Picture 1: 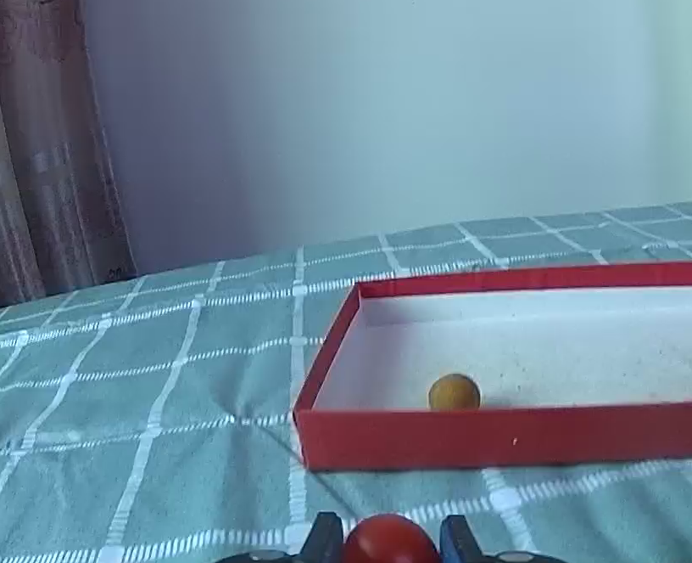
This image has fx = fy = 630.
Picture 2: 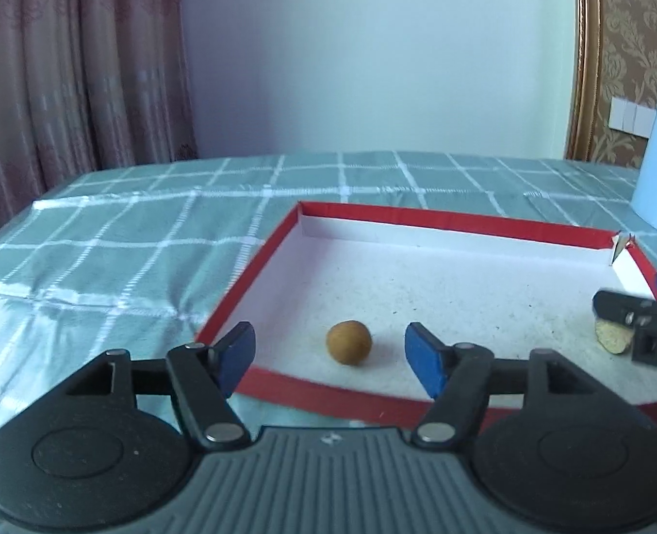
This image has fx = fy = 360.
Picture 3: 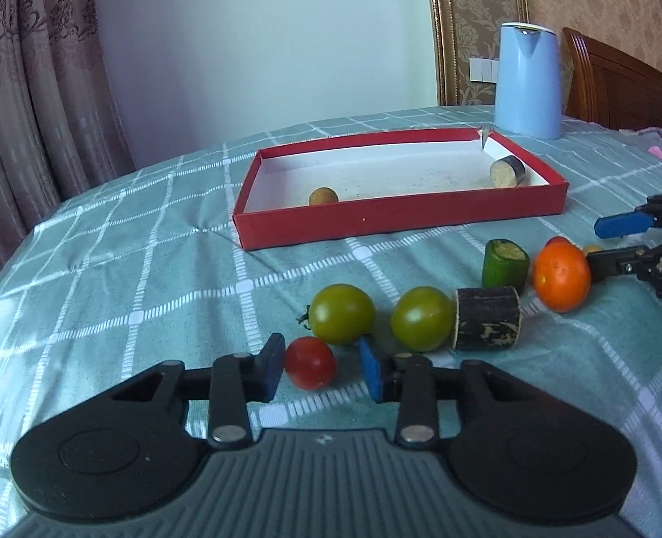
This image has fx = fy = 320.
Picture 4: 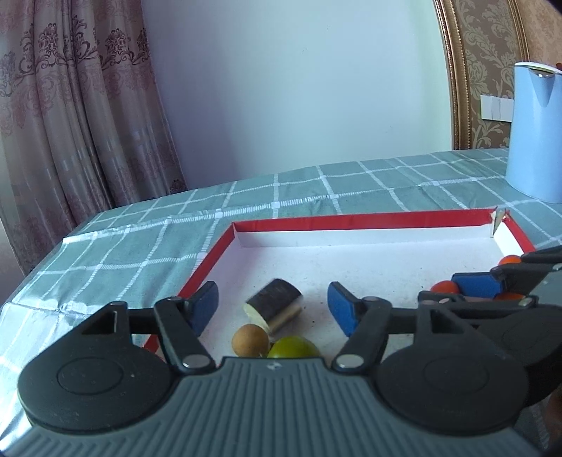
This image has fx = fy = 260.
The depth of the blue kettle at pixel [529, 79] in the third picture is 44 cm.
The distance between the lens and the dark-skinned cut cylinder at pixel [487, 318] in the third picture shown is 14 cm.
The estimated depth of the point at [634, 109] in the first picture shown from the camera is 110 cm.
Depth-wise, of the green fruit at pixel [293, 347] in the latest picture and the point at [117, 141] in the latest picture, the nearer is the green fruit at pixel [293, 347] in the latest picture.
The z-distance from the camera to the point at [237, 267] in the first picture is 68 cm.
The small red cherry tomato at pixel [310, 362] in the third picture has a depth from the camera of 14 cm.
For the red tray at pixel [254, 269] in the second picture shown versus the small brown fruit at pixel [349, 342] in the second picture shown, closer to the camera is the small brown fruit.
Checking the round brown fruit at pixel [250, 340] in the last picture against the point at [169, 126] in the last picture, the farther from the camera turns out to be the point at [169, 126] in the last picture.
